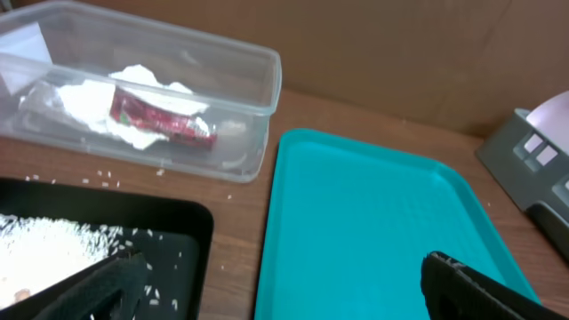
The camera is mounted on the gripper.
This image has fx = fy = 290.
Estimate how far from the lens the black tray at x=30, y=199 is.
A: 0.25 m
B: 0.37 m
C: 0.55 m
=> A
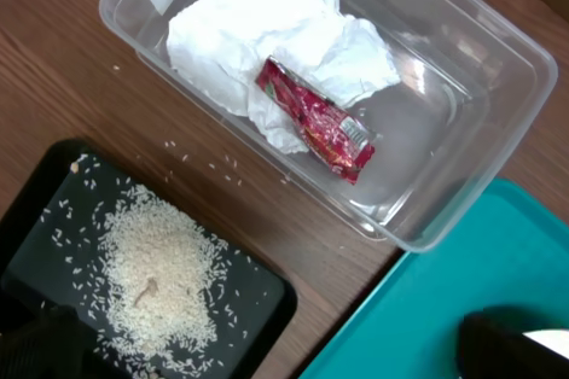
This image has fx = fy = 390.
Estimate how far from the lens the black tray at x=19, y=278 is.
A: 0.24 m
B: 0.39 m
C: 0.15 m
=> B
